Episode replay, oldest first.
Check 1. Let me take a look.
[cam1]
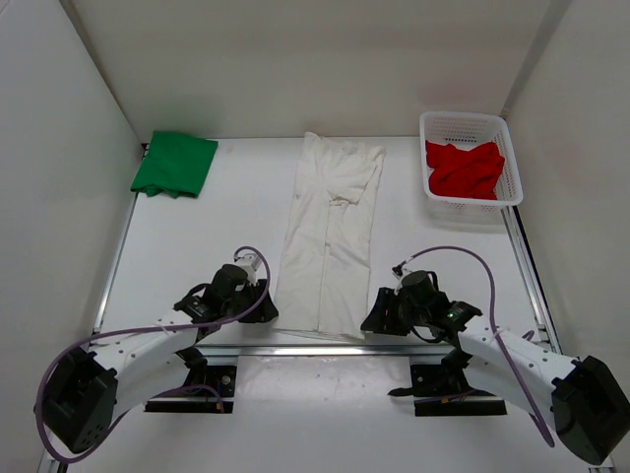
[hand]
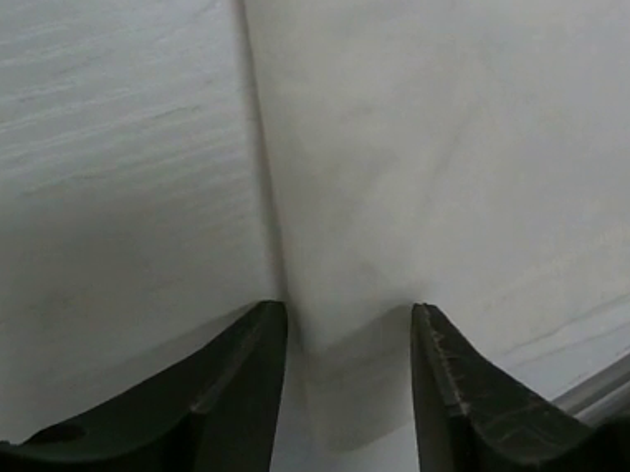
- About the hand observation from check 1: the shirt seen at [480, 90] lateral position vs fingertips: Right: 3.2cm.
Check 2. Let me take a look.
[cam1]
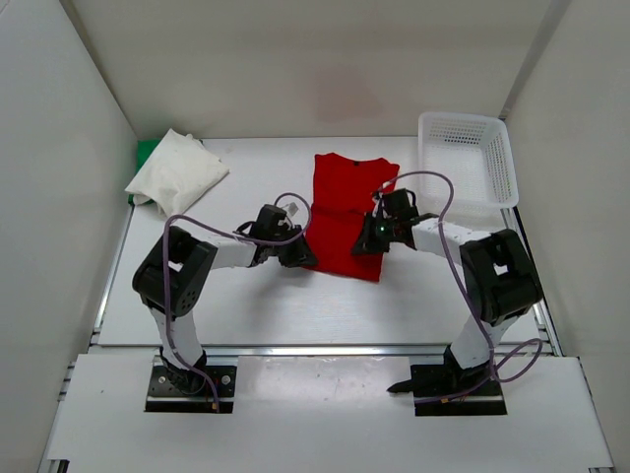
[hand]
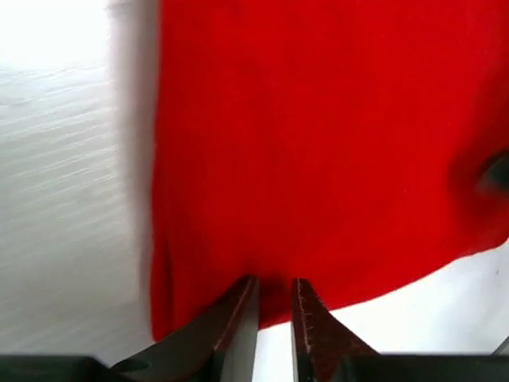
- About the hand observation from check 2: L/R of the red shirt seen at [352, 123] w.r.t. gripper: Right.
